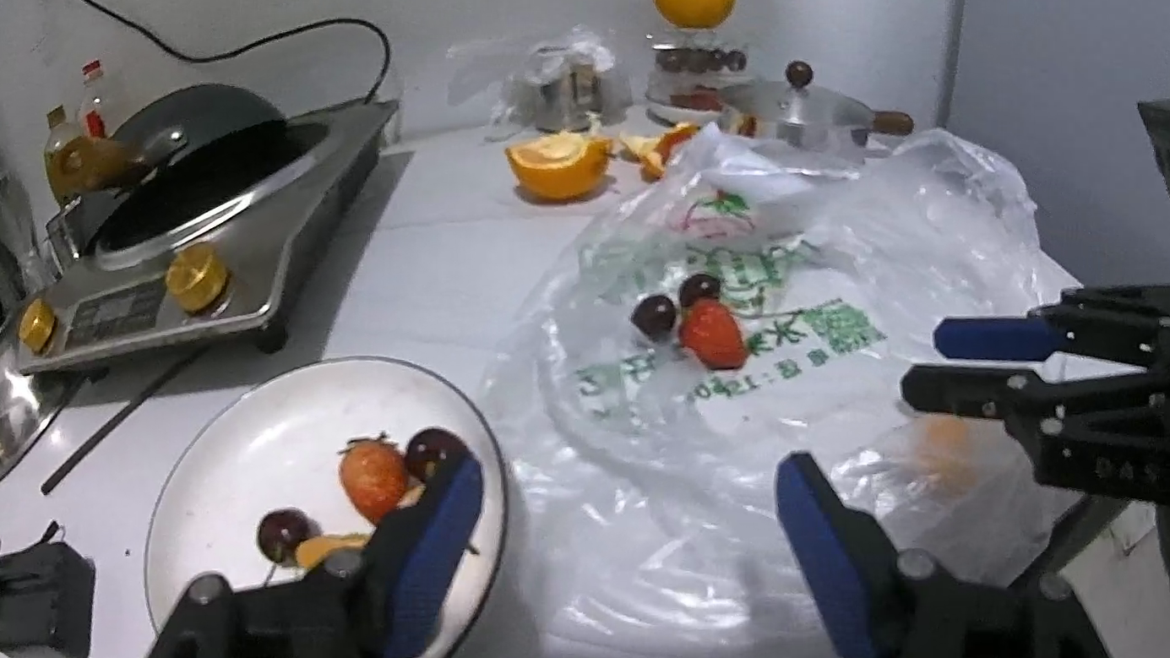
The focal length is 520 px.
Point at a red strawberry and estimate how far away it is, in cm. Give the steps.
Pixel: (710, 330)
Edge pixels: (688, 310), (744, 361)
Size in the image = √((744 − 688)² + (361 − 310)²) = 76 px
True size ≈ 4.1 cm
Depth = focal length × true size ÷ size in the image = 520 × 4.1 ÷ 76 = 28.1 cm
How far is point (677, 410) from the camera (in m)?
0.25
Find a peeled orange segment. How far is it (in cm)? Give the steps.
Pixel: (555, 166)
Edge pixels: (516, 177), (609, 155)
Size in the image = √((609 − 516)² + (177 − 155)²) = 96 px
True size ≈ 8.1 cm
Depth = focal length × true size ÷ size in the image = 520 × 8.1 ÷ 96 = 43.9 cm
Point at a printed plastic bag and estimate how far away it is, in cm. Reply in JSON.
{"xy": [639, 456], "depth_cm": 23.1}
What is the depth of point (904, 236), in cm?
30.9
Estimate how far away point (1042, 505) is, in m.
0.19
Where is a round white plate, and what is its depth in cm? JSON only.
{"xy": [269, 453], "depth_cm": 21.8}
